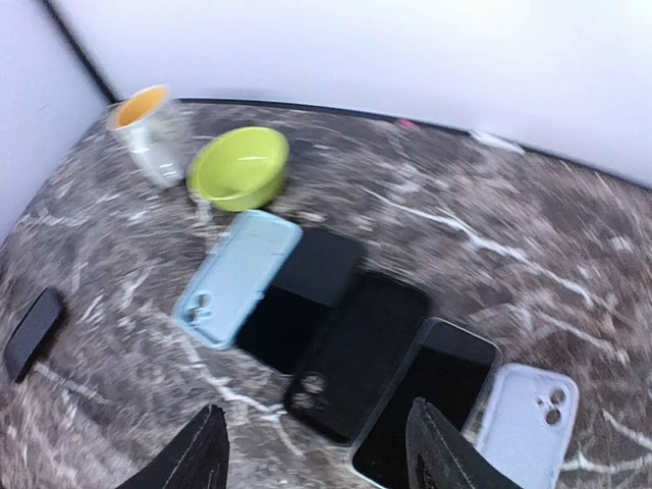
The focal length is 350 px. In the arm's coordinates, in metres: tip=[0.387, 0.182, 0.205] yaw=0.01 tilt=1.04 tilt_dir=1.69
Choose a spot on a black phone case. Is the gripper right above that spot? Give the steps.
Black phone case: pixel (316, 277)
Spot straight below the gripper: (363, 437)
Offset right in the picture ≈ -0.037 m
Offset up in the picture ≈ 0.148 m
Picture right, in the arm's axes = (cos(yaw), sin(yaw)) = (cos(0.01), sin(0.01)) = (1.000, 0.010)
Picture up, in the arm's axes = (-sin(yaw), cos(yaw)) = (-0.010, 1.000)
Move = offset right × picture right + offset up × picture up = -0.037 × (1.000, 0.010) + 0.148 × (-0.010, 1.000) = (-0.038, 0.148) m
New position = tip + move = (0.387, 0.182) + (-0.038, 0.148) = (0.349, 0.330) m
Distance to move = √((-0.038)² + 0.148²) = 0.153 m
Lined up (within 0.02 m)? 0.153 ≥ 0.02, so no
